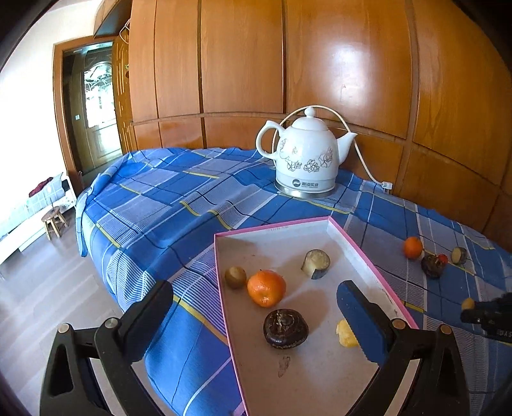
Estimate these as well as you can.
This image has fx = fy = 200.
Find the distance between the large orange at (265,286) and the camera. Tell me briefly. Roughly 19.5 centimeters.
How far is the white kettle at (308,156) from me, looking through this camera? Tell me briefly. About 37.8 centimeters.
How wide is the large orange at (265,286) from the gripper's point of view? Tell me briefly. About 4.0 centimeters.
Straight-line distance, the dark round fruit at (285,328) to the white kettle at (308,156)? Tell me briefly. approx 32.8 centimeters
